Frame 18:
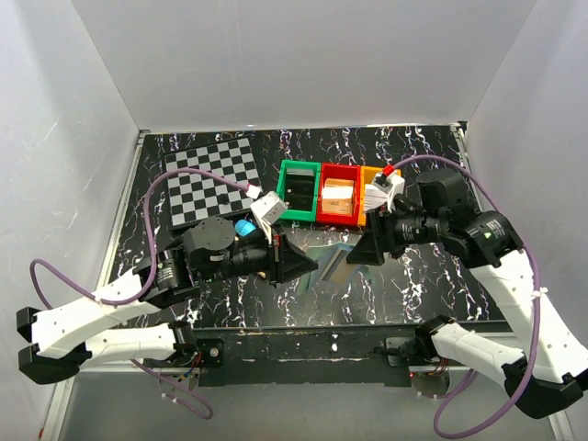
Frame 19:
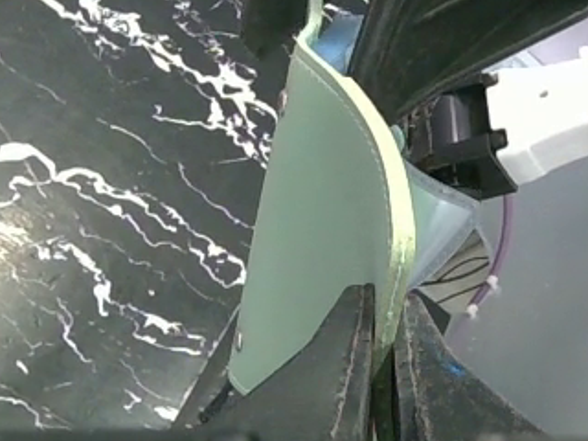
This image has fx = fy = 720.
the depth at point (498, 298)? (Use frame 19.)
Approximately 0.597m.
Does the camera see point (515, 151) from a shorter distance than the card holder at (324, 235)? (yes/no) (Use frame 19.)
No.
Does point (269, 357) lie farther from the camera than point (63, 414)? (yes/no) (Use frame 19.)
No.
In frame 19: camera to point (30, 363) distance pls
Approximately 0.434m.
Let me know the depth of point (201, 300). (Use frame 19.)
Approximately 0.490m.
